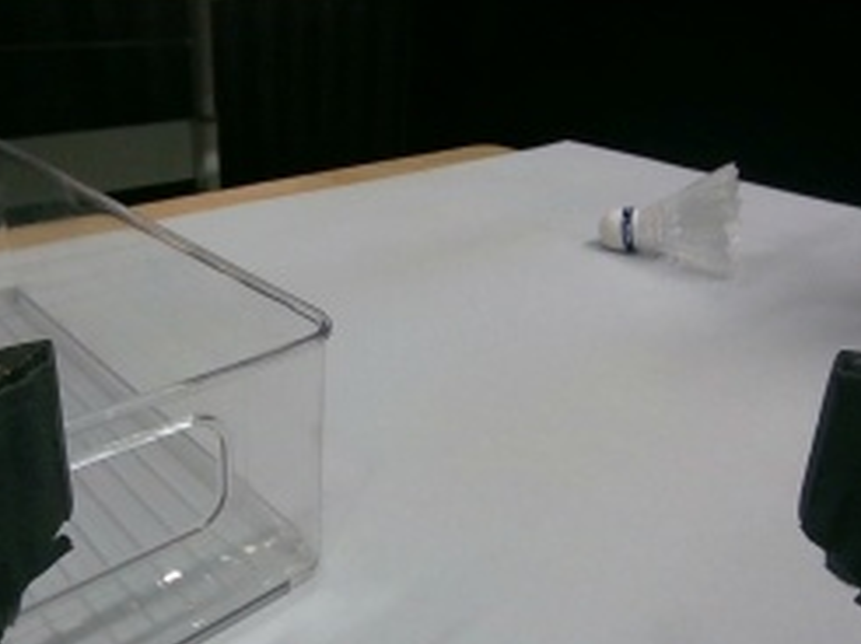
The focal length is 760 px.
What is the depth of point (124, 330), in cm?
28.5
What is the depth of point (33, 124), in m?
1.758
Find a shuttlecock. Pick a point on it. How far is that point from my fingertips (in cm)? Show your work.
Where the fingertips would meet: at (428, 397), depth ≈ 11.4 cm
Shuttlecock: at (680, 229), depth ≈ 45.3 cm
Forward = object depth − fingertip depth = 45.3 − 11.4 = 33.9 cm
Right of the fingertips ≈ 18.0 cm
Down from the fingertips ≈ -7.8 cm
Straight-line distance = √(forward² + right² + down²) = √(33.9² + 18.0² + (-7.8)²) = 39.2 cm
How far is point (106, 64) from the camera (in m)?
1.784
